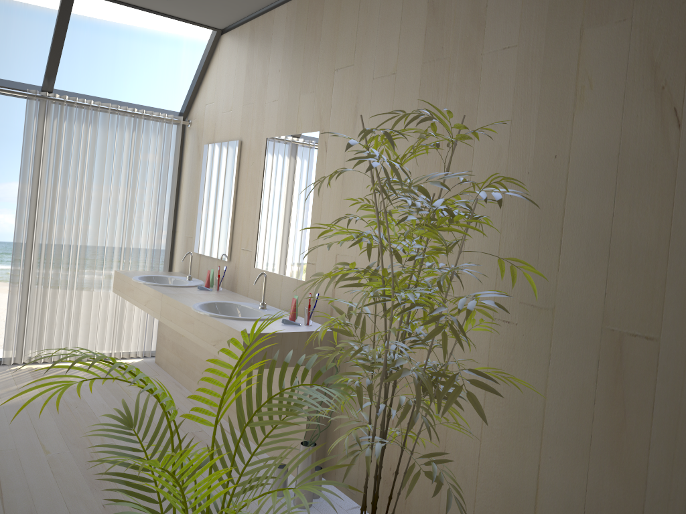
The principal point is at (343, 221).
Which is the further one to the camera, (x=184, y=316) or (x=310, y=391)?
(x=184, y=316)

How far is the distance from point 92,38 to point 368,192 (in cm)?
1322

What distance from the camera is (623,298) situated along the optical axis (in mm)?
1849

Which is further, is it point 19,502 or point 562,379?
point 19,502

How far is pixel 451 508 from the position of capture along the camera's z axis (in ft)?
7.73

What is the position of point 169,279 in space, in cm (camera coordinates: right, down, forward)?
(-134, 45, 458)

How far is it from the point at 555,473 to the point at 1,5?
49.2ft

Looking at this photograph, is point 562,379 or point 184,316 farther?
point 184,316

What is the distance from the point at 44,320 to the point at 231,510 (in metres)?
3.70

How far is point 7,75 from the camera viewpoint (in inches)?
522

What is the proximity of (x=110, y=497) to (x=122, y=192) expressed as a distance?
9.03 feet

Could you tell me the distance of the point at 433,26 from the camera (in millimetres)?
2664

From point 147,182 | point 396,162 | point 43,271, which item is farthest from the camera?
point 147,182

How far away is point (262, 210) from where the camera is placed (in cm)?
390

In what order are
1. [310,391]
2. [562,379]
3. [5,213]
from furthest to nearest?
1. [5,213]
2. [562,379]
3. [310,391]

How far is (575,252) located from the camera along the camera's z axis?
2.00 metres

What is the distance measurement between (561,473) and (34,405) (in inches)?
127

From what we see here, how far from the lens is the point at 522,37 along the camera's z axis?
88.6 inches

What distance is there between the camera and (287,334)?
9.61 ft

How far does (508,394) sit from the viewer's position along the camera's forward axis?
2175mm

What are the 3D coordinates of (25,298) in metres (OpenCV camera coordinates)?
(-2.41, 0.59, 4.49)

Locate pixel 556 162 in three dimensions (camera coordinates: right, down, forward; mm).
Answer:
(751, -208, 2086)

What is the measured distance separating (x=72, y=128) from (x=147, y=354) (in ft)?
6.43
